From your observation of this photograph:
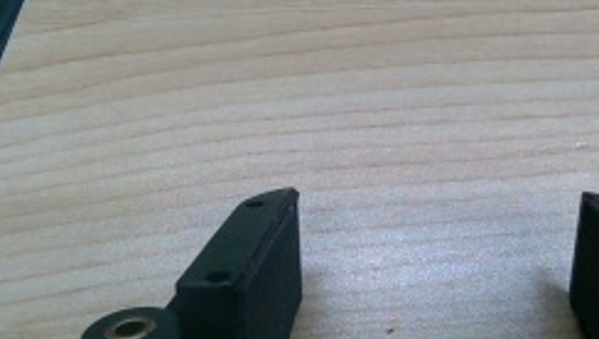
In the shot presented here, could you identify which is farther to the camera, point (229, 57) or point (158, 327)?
point (229, 57)

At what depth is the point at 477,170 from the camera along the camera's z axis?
11.8 centimetres

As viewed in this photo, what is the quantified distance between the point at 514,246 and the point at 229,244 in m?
0.06

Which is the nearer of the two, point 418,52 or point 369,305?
point 369,305

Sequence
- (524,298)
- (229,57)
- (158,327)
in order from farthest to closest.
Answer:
(229,57) > (524,298) > (158,327)

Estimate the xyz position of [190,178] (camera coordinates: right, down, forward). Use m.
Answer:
(-0.024, 0.002, 0.127)

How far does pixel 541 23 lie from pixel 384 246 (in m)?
0.08

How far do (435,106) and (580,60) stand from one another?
4.3cm

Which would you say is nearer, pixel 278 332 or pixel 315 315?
pixel 278 332

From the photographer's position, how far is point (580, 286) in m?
0.09

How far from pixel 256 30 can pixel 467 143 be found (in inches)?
2.62

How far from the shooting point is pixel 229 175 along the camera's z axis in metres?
0.13

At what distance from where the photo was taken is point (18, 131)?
5.57 inches

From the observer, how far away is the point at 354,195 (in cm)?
11.9

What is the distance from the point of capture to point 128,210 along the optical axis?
4.91 inches

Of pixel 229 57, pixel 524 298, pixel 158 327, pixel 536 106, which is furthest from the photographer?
pixel 229 57

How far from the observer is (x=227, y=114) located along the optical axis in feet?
0.45

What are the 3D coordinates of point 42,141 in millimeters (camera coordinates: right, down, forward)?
(-60, -6, 139)

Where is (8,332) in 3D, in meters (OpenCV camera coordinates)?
(-0.056, 0.032, 0.112)

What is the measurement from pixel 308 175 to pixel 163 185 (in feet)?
0.11

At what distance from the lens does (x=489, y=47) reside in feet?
0.46

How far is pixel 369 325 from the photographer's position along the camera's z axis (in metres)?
0.10

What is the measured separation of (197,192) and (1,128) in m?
0.05
